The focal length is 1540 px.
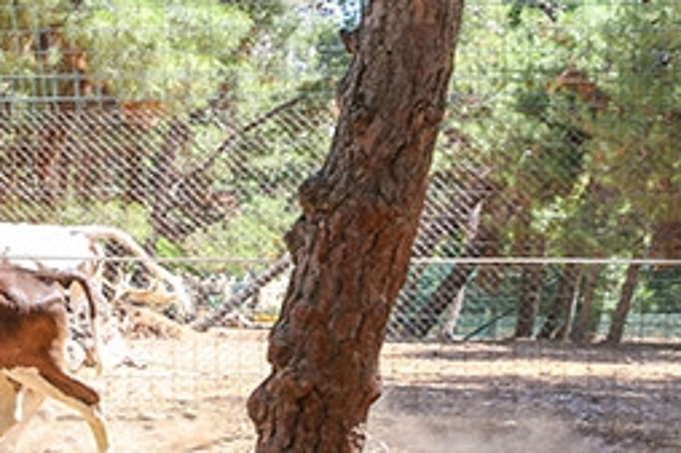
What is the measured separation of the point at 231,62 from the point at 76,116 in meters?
1.51

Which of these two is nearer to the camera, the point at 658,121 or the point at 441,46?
the point at 441,46

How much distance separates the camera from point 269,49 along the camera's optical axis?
1354 centimetres

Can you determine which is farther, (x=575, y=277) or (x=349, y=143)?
(x=575, y=277)

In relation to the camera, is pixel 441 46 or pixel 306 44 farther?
pixel 306 44

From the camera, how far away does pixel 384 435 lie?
9768 mm

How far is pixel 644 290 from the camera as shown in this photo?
1780 centimetres

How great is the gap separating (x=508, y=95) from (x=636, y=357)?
406 centimetres

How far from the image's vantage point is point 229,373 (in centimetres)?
1243

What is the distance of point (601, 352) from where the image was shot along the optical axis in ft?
52.1

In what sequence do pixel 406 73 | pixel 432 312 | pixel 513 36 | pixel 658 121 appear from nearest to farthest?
1. pixel 406 73
2. pixel 658 121
3. pixel 513 36
4. pixel 432 312

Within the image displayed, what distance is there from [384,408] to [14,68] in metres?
4.11

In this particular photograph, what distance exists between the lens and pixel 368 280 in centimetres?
490

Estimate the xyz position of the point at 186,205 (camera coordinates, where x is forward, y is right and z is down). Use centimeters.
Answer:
(1392, -139, -19)

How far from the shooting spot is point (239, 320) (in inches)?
588

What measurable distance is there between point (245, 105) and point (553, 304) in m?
7.36

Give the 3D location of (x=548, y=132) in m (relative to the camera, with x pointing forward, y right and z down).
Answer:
(12.78, 1.73, -0.78)

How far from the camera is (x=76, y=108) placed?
12.4 meters

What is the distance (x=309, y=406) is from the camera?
493cm

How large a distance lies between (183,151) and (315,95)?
1600mm

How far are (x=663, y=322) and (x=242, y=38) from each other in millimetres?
6452

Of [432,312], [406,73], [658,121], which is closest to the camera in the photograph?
[406,73]

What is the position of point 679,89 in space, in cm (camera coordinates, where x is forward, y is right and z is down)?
(1170, 259, -104)
